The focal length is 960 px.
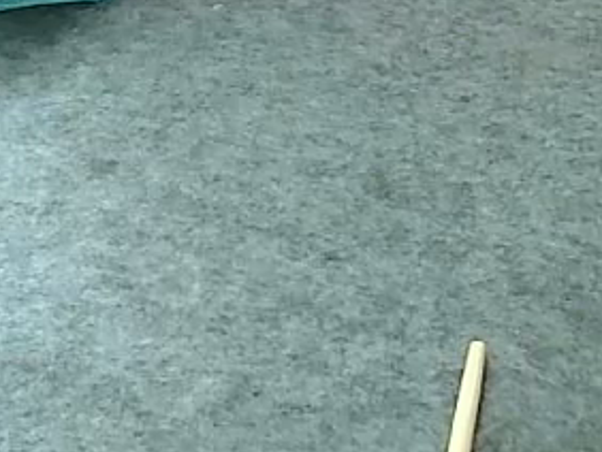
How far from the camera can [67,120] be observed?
0.34 metres

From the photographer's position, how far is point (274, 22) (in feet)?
1.30

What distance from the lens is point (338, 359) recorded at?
262 mm

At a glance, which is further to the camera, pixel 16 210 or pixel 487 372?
pixel 16 210

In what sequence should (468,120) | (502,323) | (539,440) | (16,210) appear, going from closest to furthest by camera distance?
(539,440)
(502,323)
(16,210)
(468,120)

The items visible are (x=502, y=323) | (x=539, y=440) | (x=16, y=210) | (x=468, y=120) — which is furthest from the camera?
(x=468, y=120)

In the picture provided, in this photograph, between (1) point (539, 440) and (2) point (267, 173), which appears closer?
(1) point (539, 440)

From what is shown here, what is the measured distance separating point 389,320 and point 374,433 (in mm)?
41

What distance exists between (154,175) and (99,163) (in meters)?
0.02

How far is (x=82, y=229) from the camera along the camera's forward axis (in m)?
0.30

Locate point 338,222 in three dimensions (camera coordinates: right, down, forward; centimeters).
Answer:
(1.2, -0.1, 30.5)

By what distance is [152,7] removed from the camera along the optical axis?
403 mm

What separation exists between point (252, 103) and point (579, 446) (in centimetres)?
17.5

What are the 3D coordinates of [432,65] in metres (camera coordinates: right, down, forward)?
(0.050, -0.061, 0.375)

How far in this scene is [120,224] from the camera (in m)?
0.30

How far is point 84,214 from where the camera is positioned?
0.31m

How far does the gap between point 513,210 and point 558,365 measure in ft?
0.22

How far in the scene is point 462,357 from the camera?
263mm

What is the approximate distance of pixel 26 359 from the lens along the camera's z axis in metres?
0.26

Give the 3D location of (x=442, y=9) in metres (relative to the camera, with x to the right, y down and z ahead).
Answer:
(0.058, -0.088, 0.406)

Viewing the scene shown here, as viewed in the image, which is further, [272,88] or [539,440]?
[272,88]

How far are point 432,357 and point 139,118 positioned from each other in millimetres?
144

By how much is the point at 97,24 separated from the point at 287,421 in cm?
20.9
